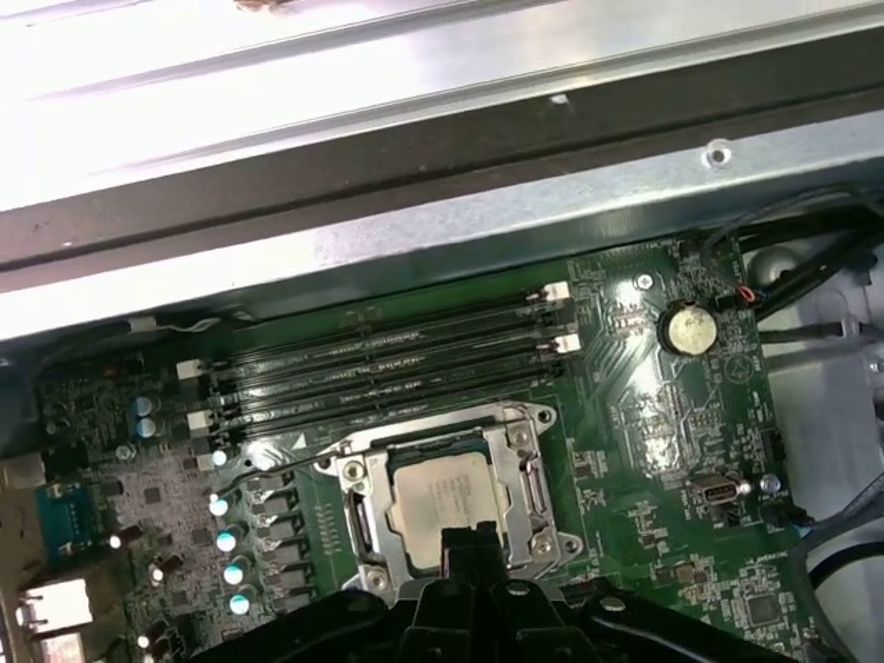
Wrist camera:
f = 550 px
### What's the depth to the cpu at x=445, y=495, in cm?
22.1 centimeters.

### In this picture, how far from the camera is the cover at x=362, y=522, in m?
0.225 meters.

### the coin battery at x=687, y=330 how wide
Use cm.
2.4 centimeters.

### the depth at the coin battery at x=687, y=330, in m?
0.224 meters.

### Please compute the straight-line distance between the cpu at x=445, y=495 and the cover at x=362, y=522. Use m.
0.036 meters.

